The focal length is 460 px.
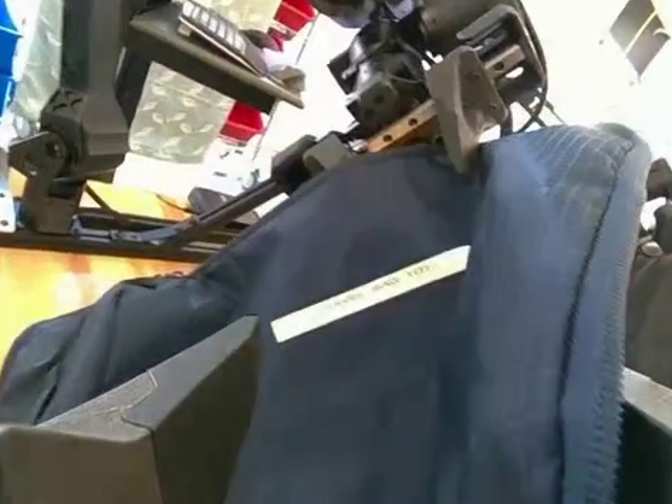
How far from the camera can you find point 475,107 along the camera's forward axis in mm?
277

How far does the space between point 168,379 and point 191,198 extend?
65.0 centimetres

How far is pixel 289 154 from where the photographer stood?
325 millimetres

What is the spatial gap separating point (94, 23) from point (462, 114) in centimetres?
37.8

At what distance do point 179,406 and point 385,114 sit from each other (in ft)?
0.897

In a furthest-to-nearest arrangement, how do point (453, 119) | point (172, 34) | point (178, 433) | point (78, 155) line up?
1. point (172, 34)
2. point (78, 155)
3. point (453, 119)
4. point (178, 433)

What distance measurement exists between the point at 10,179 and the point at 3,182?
17mm

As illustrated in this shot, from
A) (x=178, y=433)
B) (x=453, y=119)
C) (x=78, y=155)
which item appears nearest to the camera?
(x=178, y=433)

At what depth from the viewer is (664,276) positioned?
994 mm

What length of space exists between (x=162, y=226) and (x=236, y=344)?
22.57 inches

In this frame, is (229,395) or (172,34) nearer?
(229,395)

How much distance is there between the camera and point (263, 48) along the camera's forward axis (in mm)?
909

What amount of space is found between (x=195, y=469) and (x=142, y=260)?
0.561m

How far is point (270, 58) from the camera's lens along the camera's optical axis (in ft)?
2.915

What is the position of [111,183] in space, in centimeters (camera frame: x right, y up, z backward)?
(-32.2, 9.8, -65.7)

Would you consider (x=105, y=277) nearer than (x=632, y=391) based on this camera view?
No

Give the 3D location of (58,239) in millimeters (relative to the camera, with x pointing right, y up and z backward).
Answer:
(-311, 14, -512)

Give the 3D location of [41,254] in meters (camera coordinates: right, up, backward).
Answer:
(-0.326, -0.003, -0.505)

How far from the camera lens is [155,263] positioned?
0.589 metres

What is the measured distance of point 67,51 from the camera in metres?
0.447

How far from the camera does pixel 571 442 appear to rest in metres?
0.075

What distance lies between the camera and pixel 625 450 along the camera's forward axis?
0.209ft

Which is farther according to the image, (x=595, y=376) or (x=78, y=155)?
(x=78, y=155)
